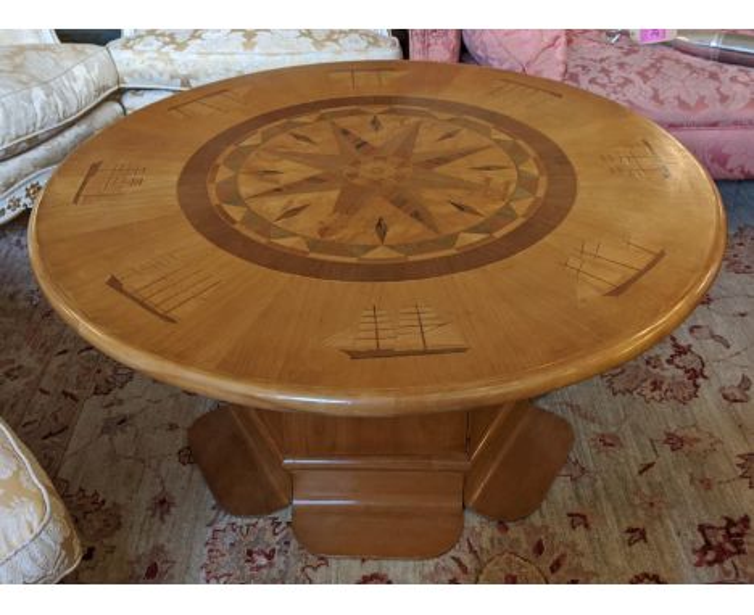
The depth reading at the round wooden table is 1.70 meters.
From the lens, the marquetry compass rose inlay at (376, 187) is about 1.92 meters away.
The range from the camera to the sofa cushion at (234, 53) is 2.97 meters.
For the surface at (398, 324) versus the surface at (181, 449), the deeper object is the surface at (181, 449).
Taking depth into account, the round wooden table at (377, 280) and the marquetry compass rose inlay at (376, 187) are 0.28 meters apart.
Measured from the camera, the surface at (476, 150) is 2.02 meters away.
